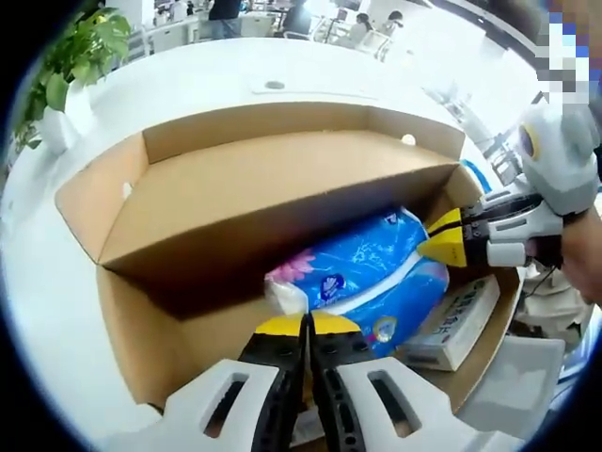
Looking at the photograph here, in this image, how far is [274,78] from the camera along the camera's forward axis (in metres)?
0.321

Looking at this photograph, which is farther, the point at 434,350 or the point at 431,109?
the point at 431,109

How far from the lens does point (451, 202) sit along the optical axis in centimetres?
17.9

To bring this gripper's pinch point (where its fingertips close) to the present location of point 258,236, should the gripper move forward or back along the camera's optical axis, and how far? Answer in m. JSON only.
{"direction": "back", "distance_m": 0.022}

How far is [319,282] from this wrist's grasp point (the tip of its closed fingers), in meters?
0.016

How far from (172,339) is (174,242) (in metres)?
0.077

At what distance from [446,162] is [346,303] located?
0.517ft

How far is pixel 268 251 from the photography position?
4.90 inches

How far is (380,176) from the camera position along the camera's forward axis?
4.43 inches

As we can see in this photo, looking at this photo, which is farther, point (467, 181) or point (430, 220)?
point (430, 220)

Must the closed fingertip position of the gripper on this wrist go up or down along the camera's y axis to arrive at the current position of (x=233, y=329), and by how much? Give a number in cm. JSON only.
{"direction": "down", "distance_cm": 2.8}

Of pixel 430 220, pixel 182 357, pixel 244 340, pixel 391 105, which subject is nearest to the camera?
pixel 182 357

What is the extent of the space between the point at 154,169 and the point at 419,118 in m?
0.291

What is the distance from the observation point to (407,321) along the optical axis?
12.0 cm

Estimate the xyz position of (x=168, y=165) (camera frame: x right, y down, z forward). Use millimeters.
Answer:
(-126, -53, 141)

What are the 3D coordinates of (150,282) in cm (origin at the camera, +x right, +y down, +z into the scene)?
(-9.1, 3.3, 8.4)

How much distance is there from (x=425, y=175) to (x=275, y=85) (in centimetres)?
31.9

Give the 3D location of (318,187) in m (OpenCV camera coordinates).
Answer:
(0.005, -0.018, 0.098)

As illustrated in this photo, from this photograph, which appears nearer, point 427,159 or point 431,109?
point 427,159

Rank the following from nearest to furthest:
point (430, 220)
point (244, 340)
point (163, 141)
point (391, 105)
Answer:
point (244, 340) < point (163, 141) < point (430, 220) < point (391, 105)

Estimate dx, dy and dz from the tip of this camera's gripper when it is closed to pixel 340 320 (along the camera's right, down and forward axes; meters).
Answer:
(0.019, -0.003, -0.035)

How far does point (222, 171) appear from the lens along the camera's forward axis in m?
0.119

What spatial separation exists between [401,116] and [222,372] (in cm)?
29.0

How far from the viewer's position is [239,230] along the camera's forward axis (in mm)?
89

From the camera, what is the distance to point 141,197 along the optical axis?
9.4cm

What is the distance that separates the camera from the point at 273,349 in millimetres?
67

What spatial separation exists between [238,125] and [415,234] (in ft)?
0.670
